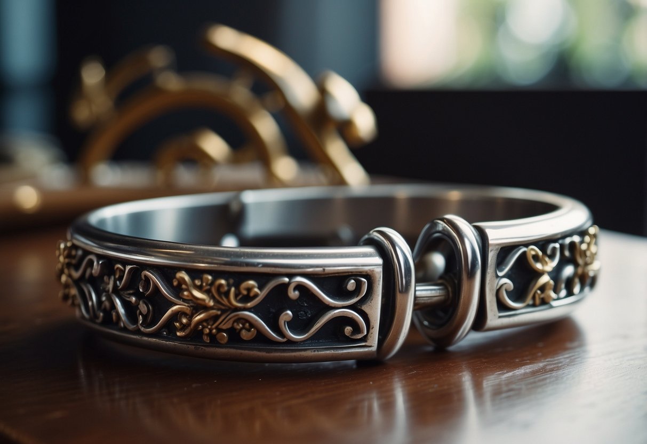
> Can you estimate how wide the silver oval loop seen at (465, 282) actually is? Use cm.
Around 0.8 cm, I'd say.
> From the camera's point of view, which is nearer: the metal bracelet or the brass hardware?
The metal bracelet.
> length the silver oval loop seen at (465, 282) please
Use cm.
Approximately 1.5 cm.
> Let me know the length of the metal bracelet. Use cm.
About 6.3 cm.
